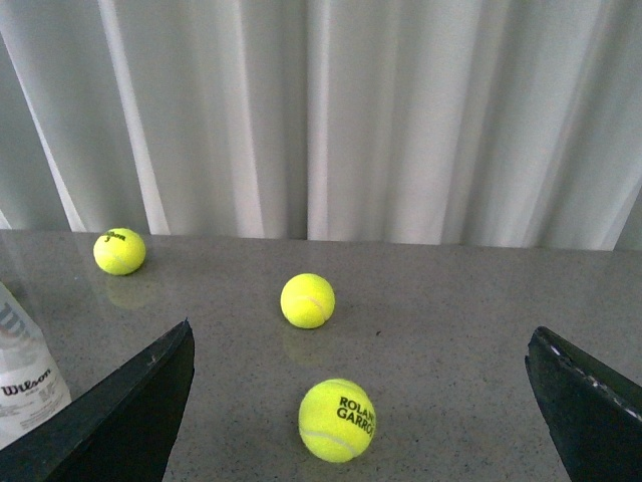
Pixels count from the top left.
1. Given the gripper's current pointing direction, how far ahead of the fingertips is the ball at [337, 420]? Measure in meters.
0.136m
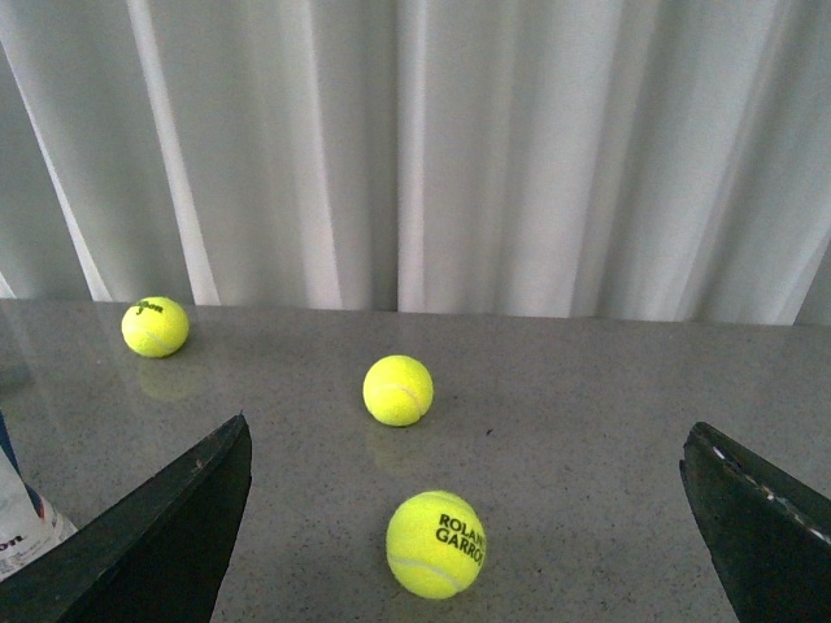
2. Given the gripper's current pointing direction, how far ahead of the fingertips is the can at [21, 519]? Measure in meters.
0.122m
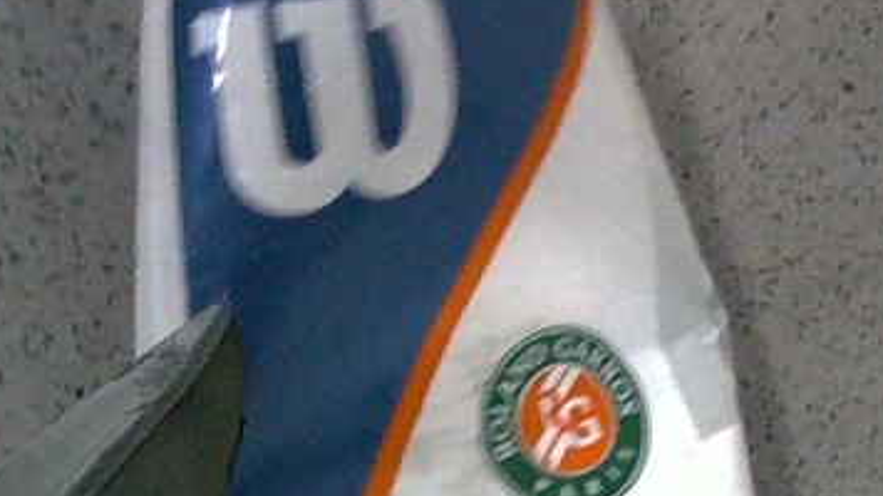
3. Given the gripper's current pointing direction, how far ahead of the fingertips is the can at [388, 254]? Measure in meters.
0.035m
